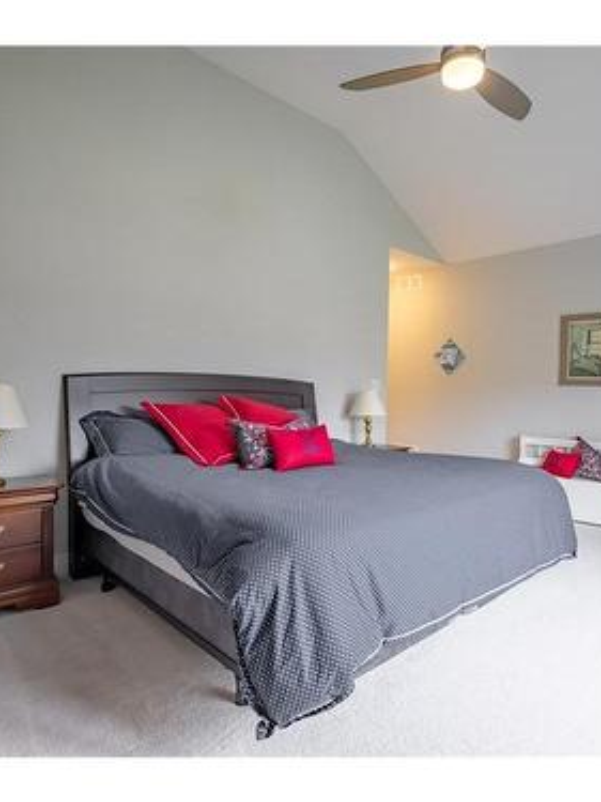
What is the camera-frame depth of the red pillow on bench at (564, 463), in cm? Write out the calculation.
Opposite edges: (542, 463), (580, 463)
Real size across the view: about 33.8 cm
Size in pixels = 580 - 542 = 38 px
Focal length: about 510 px
Depth = focal length * real size / size in pixels = 510 * 33.8 / 38 = 453.6 cm
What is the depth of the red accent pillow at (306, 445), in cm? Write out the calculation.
Opposite edges: (270, 448), (334, 448)
Real size across the view: about 36.0 cm
Size in pixels = 334 - 270 = 64 px
Depth = focal length * real size / size in pixels = 510 * 36.0 / 64 = 286.9 cm
